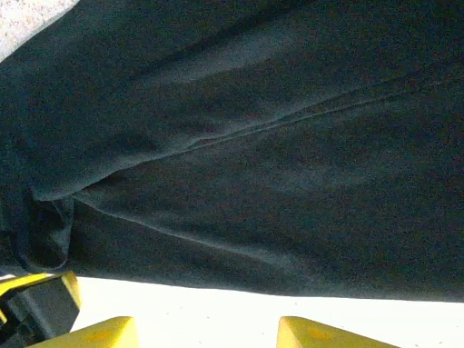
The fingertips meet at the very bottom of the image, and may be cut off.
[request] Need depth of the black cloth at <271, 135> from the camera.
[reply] About 8.0 in.
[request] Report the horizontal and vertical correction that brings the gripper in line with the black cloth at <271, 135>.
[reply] Right by 1.5 in, up by 0.6 in.
